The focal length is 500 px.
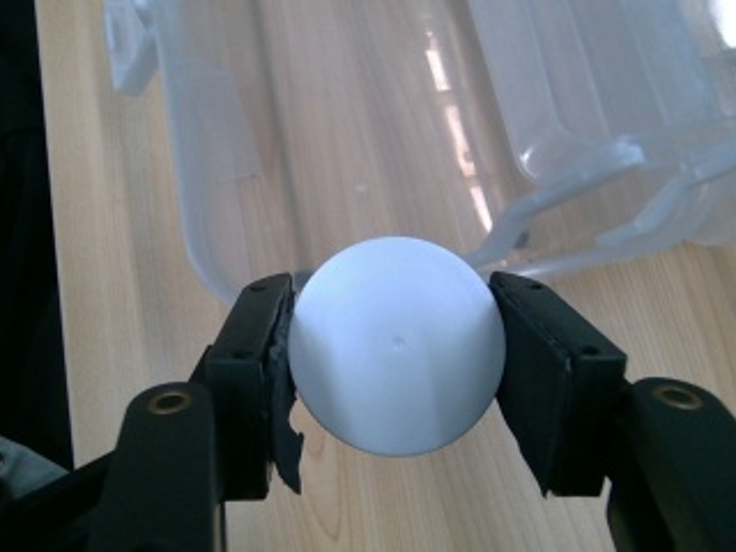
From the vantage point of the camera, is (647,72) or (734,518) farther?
(647,72)

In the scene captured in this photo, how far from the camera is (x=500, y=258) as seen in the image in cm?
27.5

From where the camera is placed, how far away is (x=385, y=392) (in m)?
0.082

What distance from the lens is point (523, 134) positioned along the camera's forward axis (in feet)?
0.961

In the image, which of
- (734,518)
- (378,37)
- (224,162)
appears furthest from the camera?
(378,37)

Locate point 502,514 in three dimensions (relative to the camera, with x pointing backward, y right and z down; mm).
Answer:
(-248, 66, 118)

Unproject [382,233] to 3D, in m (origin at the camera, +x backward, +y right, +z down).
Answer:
(-0.274, 0.008, -0.023)

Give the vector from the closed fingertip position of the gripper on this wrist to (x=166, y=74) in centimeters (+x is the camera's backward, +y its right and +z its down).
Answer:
(-6.2, -7.6, -7.8)

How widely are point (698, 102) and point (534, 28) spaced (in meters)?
0.108

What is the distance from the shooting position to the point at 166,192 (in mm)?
271

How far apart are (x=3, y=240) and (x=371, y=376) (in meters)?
0.292

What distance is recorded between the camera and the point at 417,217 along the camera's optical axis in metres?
0.277

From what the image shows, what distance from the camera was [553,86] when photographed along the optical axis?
30.2 cm

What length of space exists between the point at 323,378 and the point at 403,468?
184 millimetres

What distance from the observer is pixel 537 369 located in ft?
0.253

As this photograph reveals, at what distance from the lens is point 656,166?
0.296 m

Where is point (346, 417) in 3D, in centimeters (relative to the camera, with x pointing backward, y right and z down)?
(-8.3, -0.4, 2.4)

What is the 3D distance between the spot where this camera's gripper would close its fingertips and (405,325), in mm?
29

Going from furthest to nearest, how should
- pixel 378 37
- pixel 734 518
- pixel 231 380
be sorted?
pixel 378 37 > pixel 231 380 > pixel 734 518

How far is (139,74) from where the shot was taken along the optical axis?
216 mm

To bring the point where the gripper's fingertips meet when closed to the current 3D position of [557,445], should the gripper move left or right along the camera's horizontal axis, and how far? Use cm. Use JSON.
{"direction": "right", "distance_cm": 2.3}

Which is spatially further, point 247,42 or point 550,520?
point 247,42

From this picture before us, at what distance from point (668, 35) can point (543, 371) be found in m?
0.332

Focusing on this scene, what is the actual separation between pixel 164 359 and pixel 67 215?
0.319 ft

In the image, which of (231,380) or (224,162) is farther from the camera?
(224,162)

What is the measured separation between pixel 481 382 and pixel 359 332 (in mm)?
22

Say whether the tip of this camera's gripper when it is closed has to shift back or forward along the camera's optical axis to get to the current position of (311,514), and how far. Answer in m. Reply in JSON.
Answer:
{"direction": "forward", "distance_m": 0.129}
